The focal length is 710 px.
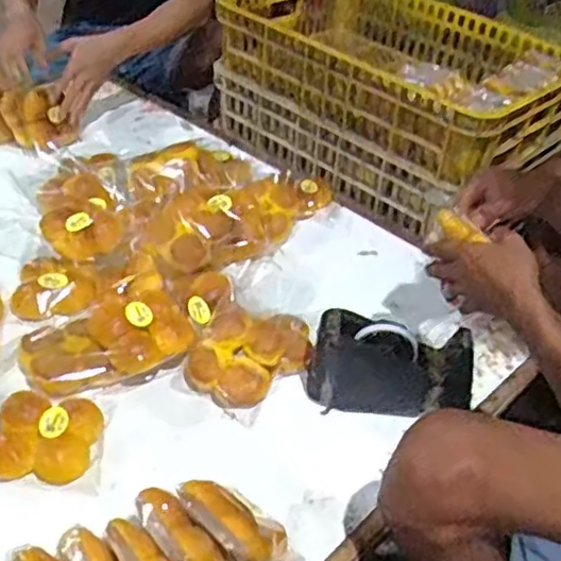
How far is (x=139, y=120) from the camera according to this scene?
1.531 meters

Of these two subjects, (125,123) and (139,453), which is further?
(125,123)

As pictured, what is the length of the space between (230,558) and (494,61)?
1213 millimetres

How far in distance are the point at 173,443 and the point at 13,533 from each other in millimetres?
197

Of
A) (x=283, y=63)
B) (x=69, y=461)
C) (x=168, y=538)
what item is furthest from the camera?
(x=283, y=63)

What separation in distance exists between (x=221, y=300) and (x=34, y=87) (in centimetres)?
62.6

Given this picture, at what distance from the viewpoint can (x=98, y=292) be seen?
102.0 cm

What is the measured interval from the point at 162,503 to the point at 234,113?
96.4cm

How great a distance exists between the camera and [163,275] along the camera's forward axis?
0.997m

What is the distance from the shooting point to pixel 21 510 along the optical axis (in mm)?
747

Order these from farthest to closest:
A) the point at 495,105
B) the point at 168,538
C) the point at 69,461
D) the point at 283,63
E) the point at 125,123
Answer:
the point at 125,123 > the point at 283,63 > the point at 495,105 > the point at 69,461 > the point at 168,538

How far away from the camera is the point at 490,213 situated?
0.837 metres

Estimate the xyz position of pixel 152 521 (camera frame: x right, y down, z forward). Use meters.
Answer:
(-0.118, 0.221, 0.655)

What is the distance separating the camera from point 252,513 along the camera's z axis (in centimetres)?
71.0

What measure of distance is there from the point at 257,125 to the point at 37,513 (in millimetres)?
905

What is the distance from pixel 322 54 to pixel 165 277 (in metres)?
0.529

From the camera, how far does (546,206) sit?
1.102 metres

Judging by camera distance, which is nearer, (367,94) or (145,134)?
(367,94)

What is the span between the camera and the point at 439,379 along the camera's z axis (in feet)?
2.924

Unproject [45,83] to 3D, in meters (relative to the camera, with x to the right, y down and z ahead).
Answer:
(-0.441, -0.369, 1.329)

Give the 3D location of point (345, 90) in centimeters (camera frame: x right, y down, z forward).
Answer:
(11.6, -33.6, 124.5)

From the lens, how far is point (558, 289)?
116.5 cm

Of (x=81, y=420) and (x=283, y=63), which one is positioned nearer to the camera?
(x=81, y=420)
